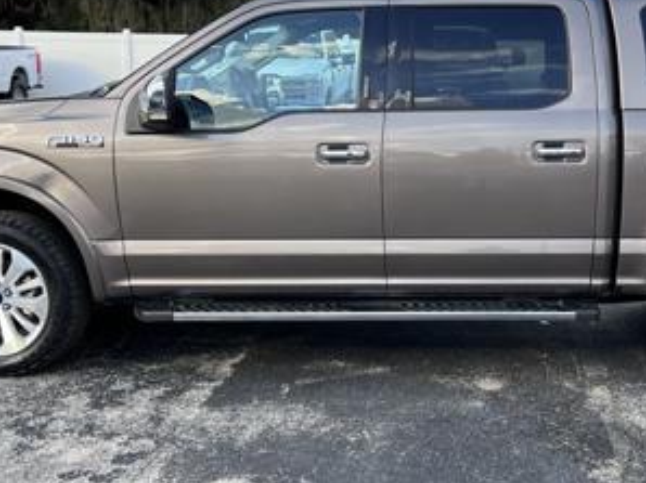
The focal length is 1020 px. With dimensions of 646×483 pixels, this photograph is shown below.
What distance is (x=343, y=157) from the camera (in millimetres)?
4840

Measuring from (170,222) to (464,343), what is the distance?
1.78 m

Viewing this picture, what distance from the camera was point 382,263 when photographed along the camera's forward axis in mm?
4949

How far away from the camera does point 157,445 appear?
442 centimetres

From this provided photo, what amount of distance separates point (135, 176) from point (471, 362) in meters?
1.95

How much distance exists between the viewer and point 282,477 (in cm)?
404

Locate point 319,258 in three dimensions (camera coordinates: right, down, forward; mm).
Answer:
(-10, 83, 4983)

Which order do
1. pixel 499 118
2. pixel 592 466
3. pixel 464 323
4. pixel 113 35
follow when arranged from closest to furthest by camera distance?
pixel 592 466, pixel 499 118, pixel 464 323, pixel 113 35

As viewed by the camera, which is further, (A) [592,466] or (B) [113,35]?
(B) [113,35]

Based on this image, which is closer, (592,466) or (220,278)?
(592,466)

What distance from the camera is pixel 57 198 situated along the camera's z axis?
5.12 m

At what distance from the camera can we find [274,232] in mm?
4979

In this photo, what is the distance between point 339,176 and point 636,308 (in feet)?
8.54

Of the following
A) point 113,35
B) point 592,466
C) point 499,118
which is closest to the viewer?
point 592,466

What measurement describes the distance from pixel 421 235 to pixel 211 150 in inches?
42.5

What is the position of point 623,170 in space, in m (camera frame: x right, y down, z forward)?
(1.42, -0.34, 4.70)

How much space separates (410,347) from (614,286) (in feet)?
4.15

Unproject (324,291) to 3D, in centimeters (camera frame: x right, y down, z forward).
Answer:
(1, 24, 503)

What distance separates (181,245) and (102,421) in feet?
2.96

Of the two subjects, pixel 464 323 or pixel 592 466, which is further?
pixel 464 323

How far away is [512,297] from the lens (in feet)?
16.3

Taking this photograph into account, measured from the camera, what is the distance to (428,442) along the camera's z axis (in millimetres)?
4311

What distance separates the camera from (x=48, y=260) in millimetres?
5144
